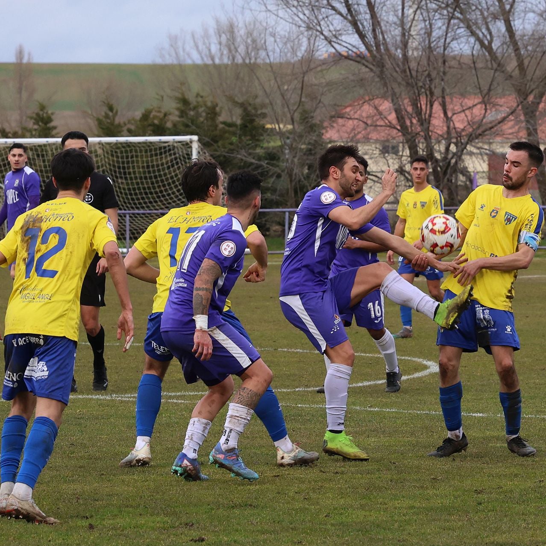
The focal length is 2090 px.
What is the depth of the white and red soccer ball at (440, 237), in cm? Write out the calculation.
Edges: (442, 213), (442, 255)
Actual size ≈ 30.8 cm
Size in the image = 255 − 213 = 42 px
Depth = focal length × actual size / size in the image = 2090 × 30.8 / 42 = 1532.7 cm
